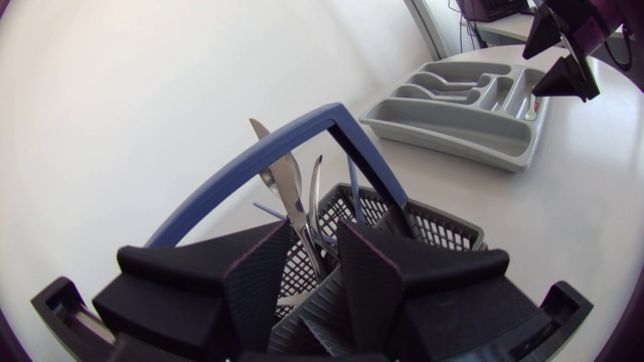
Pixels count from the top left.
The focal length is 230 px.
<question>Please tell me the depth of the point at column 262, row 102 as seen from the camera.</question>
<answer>Approx. 65.4cm</answer>
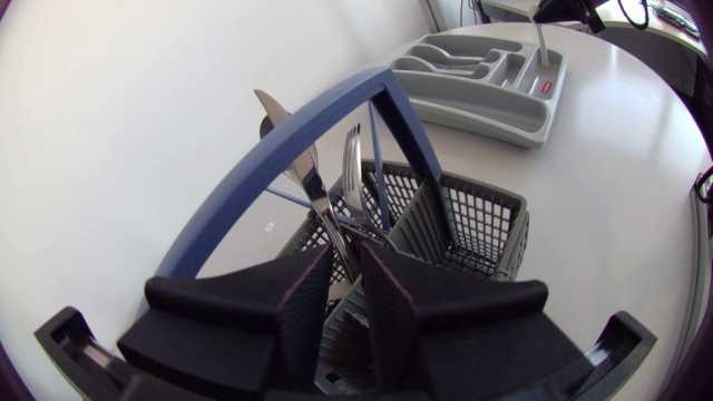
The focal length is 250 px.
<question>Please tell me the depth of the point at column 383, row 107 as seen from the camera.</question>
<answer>Approx. 13.0cm</answer>
